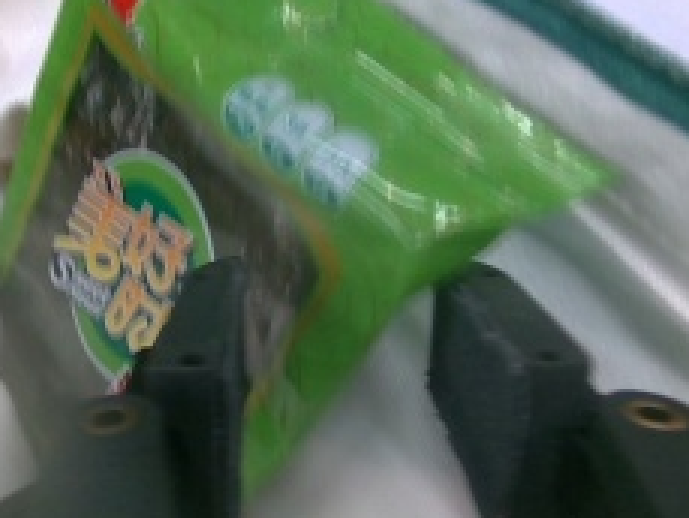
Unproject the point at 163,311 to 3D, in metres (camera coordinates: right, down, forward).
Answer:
(-0.036, 0.011, 0.128)

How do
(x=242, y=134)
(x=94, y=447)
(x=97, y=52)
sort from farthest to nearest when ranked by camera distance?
(x=97, y=52), (x=242, y=134), (x=94, y=447)

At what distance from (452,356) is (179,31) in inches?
3.17

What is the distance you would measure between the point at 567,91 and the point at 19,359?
0.142m

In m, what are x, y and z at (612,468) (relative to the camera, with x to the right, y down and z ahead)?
(0.026, 0.020, 0.065)

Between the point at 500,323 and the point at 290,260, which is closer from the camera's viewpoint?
the point at 500,323

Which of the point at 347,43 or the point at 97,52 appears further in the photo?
the point at 97,52

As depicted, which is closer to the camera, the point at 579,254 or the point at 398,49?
the point at 398,49

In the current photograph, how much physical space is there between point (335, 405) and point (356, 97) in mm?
65

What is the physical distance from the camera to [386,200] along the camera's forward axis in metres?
0.083

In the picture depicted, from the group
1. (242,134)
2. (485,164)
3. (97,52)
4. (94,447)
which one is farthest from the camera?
(97,52)

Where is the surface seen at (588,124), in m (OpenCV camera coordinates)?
(0.041, -0.023, 0.115)

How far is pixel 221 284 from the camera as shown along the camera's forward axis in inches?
3.55

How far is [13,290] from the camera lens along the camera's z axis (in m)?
0.166

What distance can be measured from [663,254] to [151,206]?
9.5 cm

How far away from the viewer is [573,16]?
0.365 feet

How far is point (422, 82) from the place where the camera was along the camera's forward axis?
0.095 meters

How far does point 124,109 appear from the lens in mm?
135

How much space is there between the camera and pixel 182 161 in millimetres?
127

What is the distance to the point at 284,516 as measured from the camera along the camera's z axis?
132mm

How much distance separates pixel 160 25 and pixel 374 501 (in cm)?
10.0

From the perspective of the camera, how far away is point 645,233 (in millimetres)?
114

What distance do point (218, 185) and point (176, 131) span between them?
0.053 ft
